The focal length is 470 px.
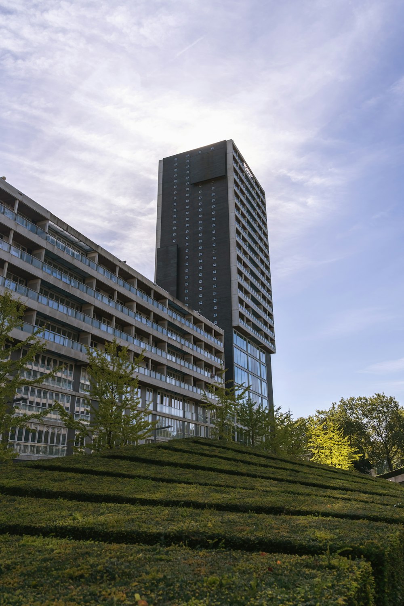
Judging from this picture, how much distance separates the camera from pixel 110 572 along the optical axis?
6.52 m

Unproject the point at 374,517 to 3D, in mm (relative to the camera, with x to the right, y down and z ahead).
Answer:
(4015, 4982, 11023)

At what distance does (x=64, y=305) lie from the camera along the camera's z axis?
125ft

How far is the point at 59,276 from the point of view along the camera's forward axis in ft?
124

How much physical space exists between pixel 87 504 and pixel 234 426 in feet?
124

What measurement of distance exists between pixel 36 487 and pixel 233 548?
694cm

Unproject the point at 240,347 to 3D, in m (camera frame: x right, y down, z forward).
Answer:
(6.10, 7.14, 75.81)

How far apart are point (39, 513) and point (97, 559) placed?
359 cm

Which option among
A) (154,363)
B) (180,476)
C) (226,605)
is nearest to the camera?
(226,605)

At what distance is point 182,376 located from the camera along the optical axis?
193 ft

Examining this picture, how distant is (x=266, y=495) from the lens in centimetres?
1378

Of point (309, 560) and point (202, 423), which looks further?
point (202, 423)

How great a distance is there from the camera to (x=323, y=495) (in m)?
15.6

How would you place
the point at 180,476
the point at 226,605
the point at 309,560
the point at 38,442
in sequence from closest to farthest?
1. the point at 226,605
2. the point at 309,560
3. the point at 180,476
4. the point at 38,442

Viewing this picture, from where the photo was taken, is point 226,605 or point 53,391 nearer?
point 226,605

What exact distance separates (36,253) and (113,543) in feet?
104

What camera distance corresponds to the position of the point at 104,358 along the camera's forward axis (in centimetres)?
2970

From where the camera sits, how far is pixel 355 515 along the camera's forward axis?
11.1 metres

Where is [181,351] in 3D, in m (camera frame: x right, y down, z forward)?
(-2.53, 6.03, 58.69)

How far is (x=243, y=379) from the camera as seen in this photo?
75.1 m

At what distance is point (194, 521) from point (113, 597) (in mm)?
3668

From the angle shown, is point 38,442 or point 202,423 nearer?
point 38,442

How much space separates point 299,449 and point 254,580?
46.0 m
